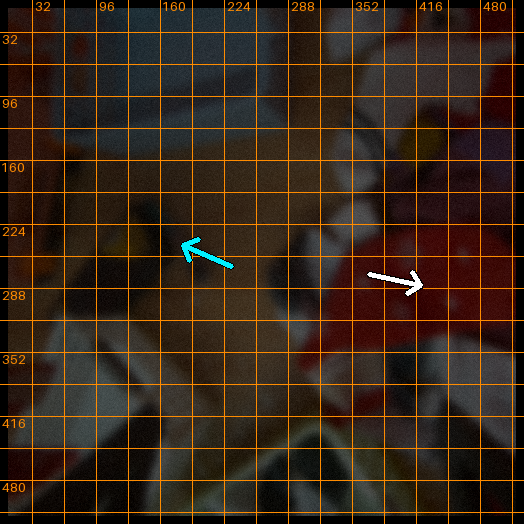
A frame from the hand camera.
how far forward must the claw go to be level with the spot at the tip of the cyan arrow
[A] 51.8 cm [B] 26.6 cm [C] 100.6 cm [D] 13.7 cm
[B] 26.6 cm
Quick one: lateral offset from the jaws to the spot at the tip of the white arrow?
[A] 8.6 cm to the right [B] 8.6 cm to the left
[A] 8.6 cm to the right
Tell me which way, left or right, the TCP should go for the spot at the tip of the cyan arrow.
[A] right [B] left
[B] left
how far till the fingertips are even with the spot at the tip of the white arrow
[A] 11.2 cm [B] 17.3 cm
[A] 11.2 cm
